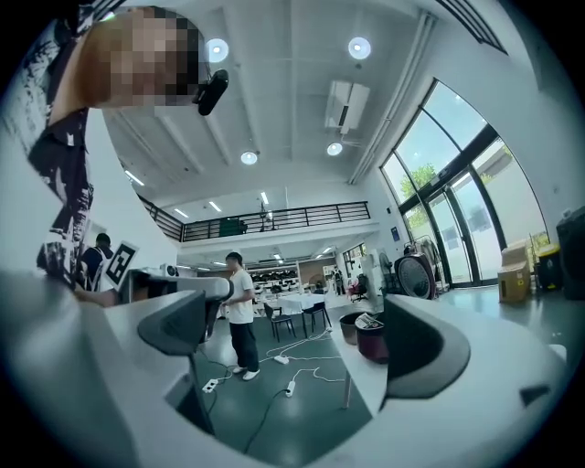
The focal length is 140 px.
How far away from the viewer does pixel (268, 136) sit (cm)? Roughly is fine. 446 cm
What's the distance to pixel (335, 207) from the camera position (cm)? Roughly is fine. 524 cm
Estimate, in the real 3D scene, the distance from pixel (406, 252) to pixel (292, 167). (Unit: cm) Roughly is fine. 521 cm
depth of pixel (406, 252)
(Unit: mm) 3240 mm
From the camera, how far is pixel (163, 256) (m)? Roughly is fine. 2.26 m
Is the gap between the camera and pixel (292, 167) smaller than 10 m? Yes
